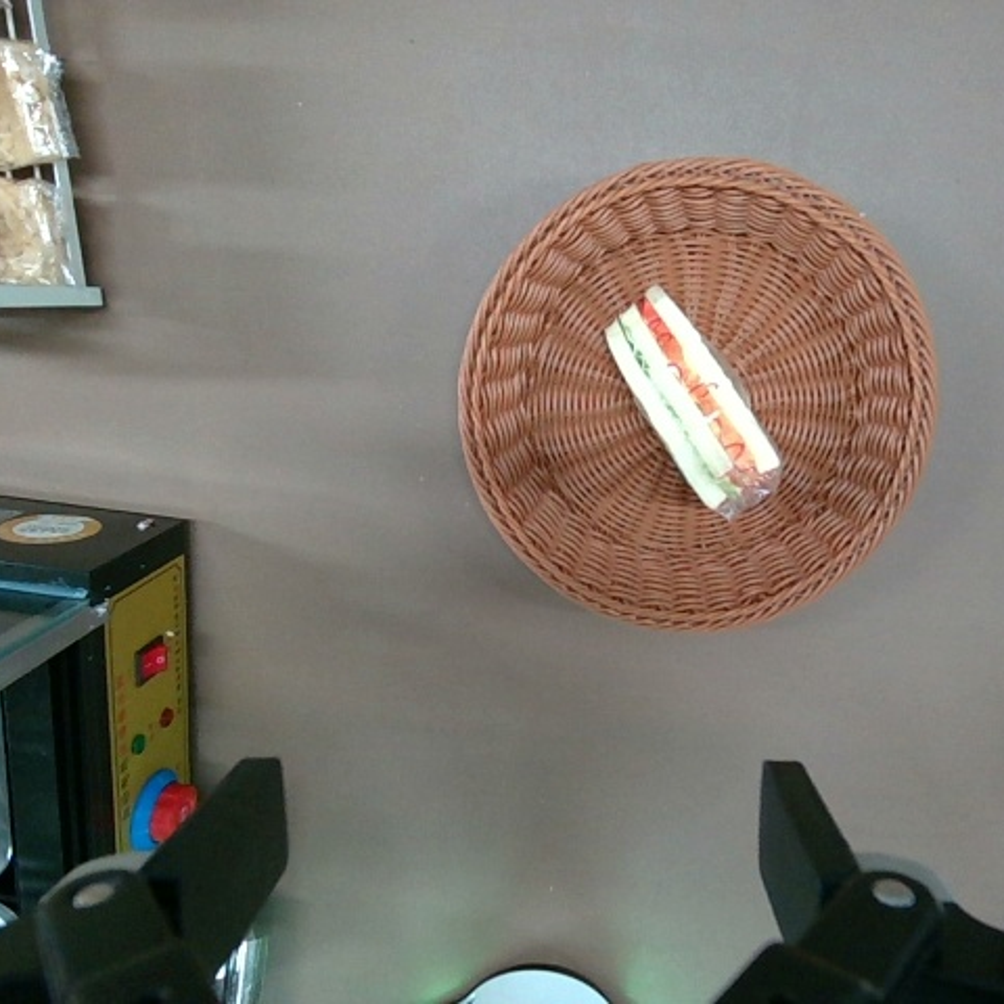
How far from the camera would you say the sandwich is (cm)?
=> Estimated at 46.0 cm.
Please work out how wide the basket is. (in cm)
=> I'd estimate 29.1 cm.
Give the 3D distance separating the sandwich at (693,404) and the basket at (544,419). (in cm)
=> Around 12.5 cm.
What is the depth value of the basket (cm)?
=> Close to 54.9 cm.
